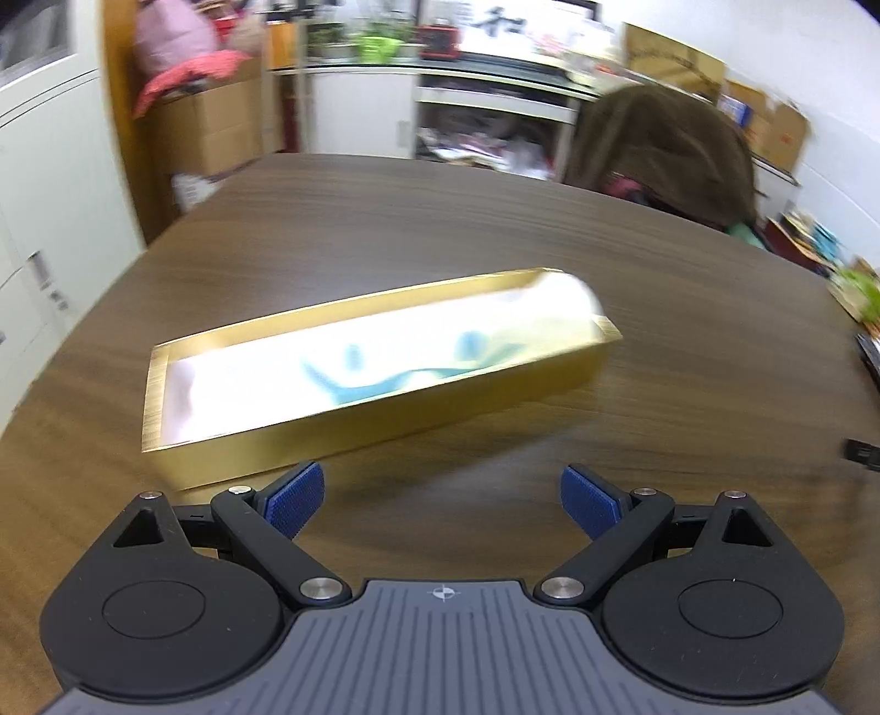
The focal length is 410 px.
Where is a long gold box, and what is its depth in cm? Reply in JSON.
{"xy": [380, 410], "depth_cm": 23.3}
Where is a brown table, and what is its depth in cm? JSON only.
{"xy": [440, 242], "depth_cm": 42.9}
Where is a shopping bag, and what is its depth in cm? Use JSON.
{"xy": [385, 359], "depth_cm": 24.1}
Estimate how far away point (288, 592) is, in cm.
6.1
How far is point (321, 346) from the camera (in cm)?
24.6
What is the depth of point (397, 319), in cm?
26.3
